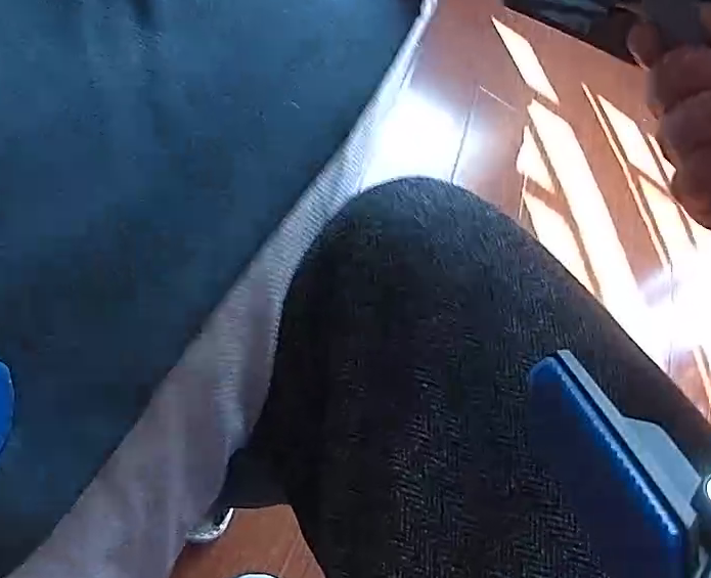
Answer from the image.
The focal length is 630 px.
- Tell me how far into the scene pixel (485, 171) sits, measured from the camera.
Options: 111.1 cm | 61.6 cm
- 111.1 cm
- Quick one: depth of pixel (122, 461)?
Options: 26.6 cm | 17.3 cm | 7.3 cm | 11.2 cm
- 17.3 cm
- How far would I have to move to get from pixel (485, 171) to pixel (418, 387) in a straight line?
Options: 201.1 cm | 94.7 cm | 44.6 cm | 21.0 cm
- 94.7 cm
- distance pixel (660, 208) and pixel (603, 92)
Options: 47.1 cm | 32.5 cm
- 32.5 cm
